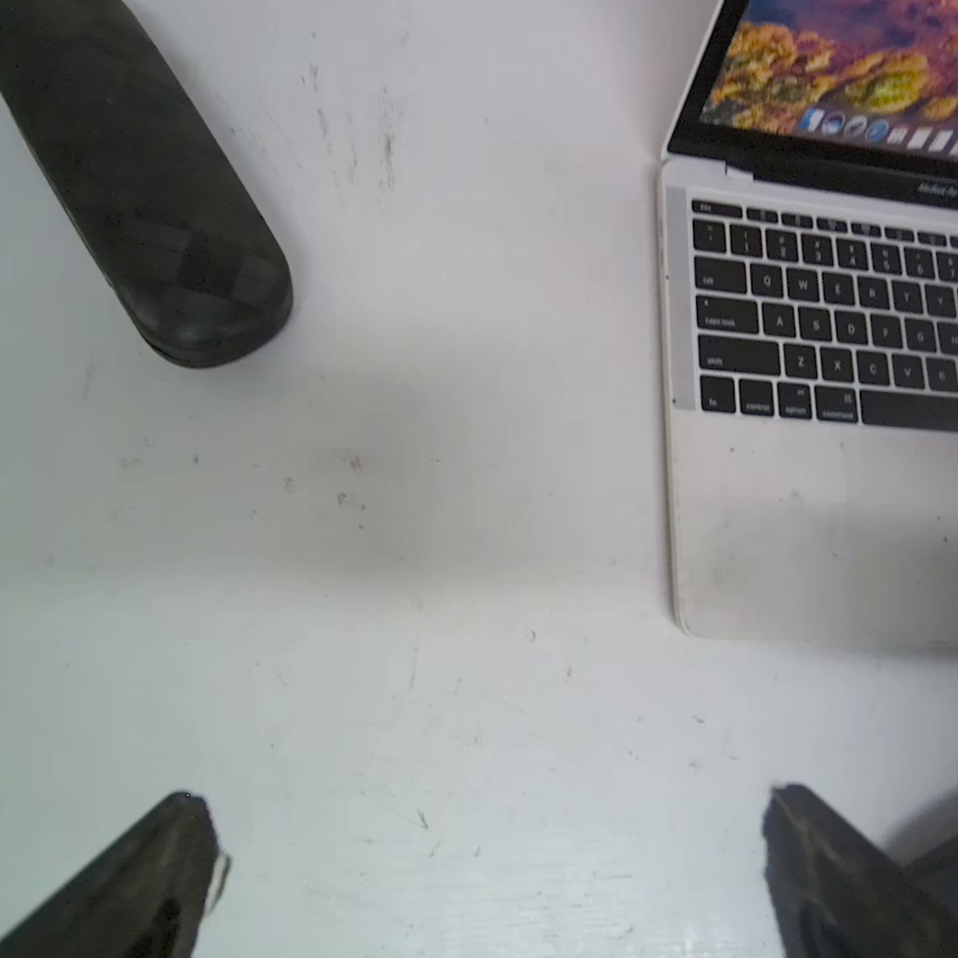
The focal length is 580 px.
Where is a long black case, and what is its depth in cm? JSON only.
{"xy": [133, 176], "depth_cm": 20.8}
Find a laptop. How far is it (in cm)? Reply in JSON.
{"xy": [928, 517], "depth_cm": 26.5}
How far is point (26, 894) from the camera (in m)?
0.193
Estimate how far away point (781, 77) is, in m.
0.251
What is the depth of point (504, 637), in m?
0.232
